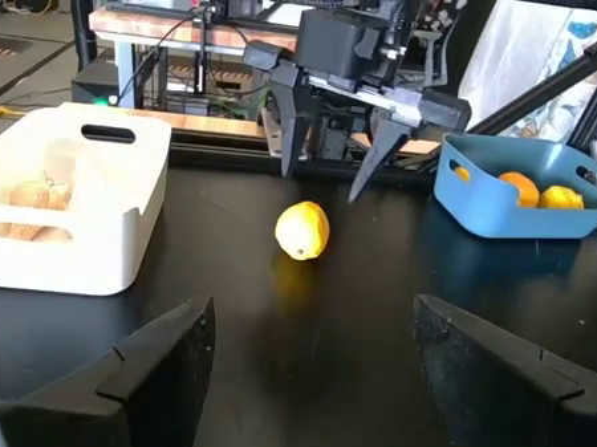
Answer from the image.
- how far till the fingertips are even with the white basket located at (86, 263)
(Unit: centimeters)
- Looks like 20.4 cm.
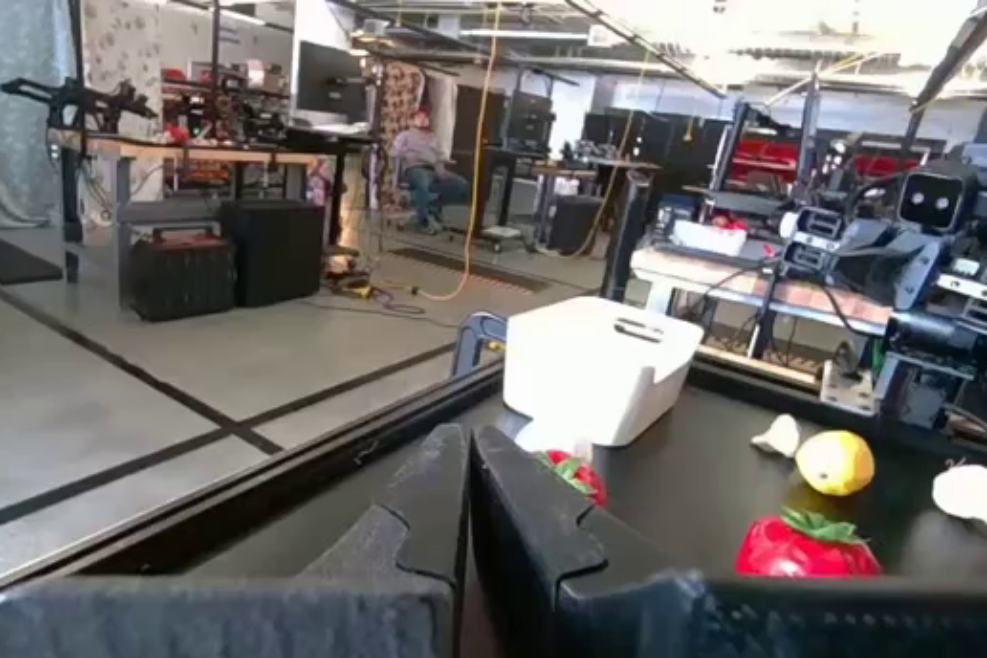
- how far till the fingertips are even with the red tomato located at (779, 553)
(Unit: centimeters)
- Looks like 17.6 cm.
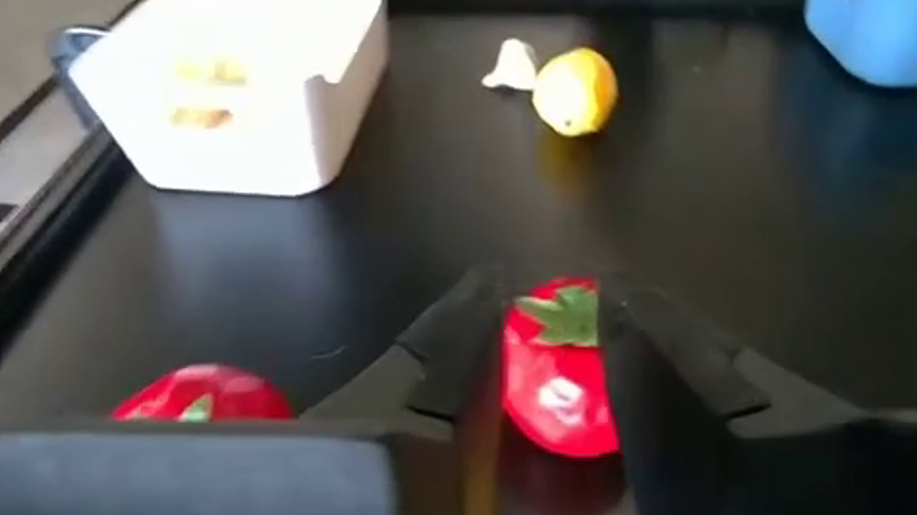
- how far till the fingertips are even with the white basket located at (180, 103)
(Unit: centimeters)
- Looks like 23.4 cm.
